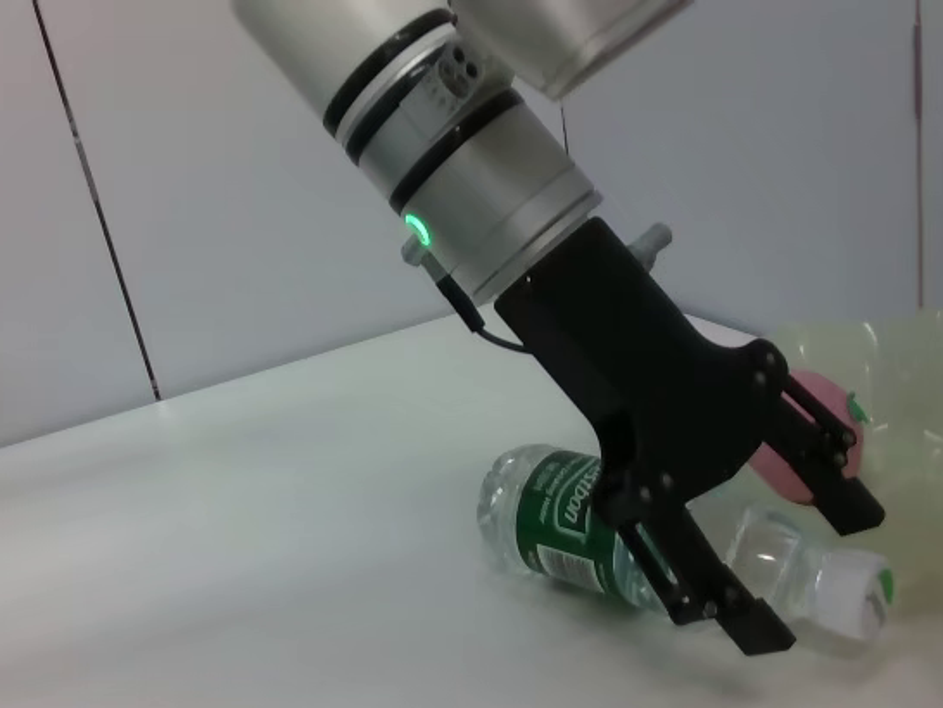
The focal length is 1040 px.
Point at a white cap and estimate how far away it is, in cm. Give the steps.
Location: (852, 605)
Edges: (842, 636), (866, 552)
Apparent span = √((866 - 842)² + (636 - 552)²) = 87 px
Real span ≈ 3.3 cm
Distance = focal length × real span / apparent span = 1040 × 3.3 / 87 = 39.4 cm
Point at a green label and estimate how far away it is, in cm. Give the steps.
Location: (565, 543)
Edges: (568, 453), (568, 581)
Apparent span = 581 - 453 = 128 px
Real span ≈ 5.8 cm
Distance = focal length × real span / apparent span = 1040 × 5.8 / 128 = 47.1 cm
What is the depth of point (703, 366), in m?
0.356
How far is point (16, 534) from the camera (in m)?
0.675
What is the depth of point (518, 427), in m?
0.683
